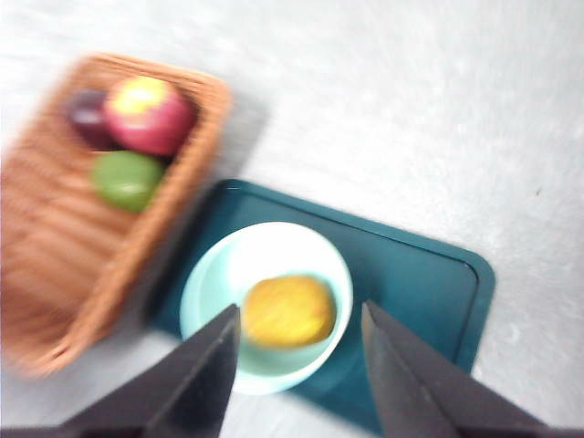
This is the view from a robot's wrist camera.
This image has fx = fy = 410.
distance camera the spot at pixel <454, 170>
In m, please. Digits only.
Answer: 0.373
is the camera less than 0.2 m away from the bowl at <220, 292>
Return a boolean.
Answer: false
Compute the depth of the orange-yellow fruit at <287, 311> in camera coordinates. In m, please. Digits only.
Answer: 0.298
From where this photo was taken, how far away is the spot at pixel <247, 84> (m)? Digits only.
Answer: 0.464
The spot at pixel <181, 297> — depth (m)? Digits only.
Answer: 0.368
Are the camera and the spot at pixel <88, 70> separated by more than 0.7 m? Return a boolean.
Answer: false
